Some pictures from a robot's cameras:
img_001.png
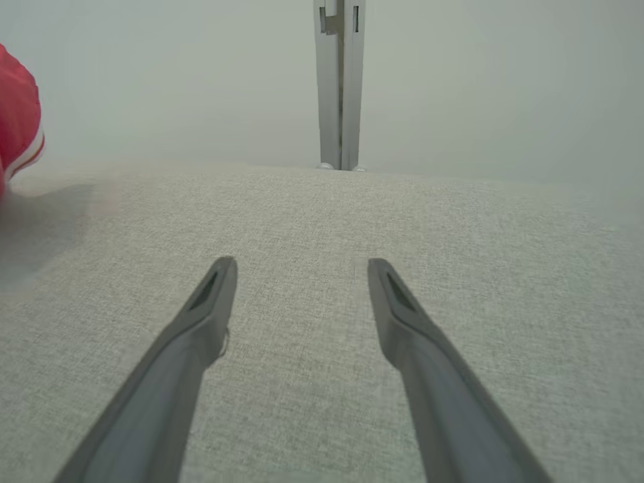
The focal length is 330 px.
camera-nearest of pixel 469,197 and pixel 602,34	pixel 469,197
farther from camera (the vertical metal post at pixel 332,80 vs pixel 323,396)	vertical metal post at pixel 332,80
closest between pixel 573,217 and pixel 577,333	pixel 577,333
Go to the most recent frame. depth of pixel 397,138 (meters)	0.612
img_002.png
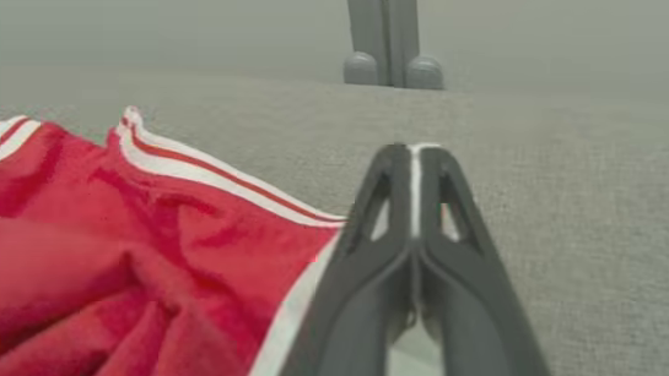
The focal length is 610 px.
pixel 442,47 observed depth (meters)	0.629
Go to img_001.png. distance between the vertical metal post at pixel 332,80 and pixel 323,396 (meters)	0.547
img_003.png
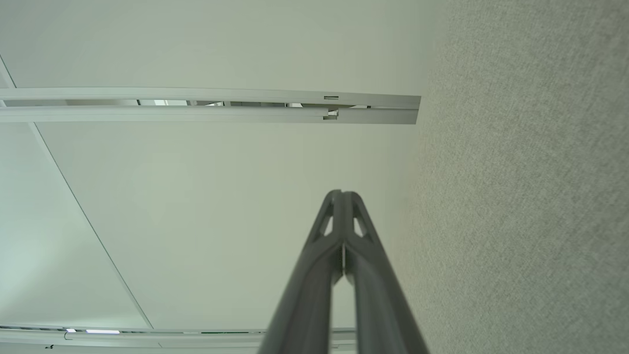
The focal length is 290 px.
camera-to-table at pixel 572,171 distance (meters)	0.142
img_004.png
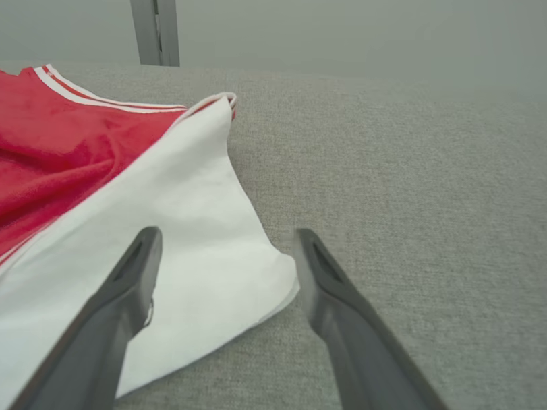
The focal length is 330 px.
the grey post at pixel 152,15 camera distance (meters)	0.542
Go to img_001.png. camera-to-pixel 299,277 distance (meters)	0.218
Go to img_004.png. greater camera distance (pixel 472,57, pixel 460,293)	pixel 472,57
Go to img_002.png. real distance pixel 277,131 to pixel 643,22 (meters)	0.408
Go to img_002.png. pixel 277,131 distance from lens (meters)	0.345
